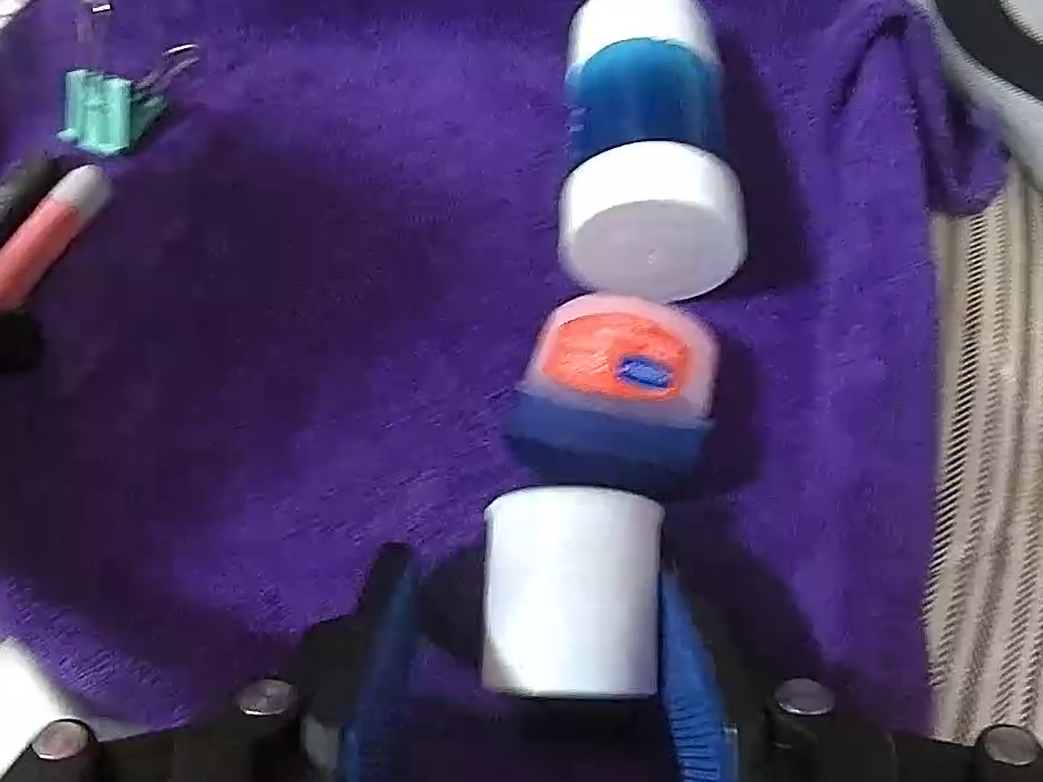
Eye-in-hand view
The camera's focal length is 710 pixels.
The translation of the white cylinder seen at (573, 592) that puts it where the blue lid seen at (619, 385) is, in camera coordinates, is 0.01 m right, 0.03 m up and 0.02 m forward.
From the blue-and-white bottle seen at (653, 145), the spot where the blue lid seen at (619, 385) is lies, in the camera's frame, 0.01 m left, 0.05 m down and 0.00 m back.
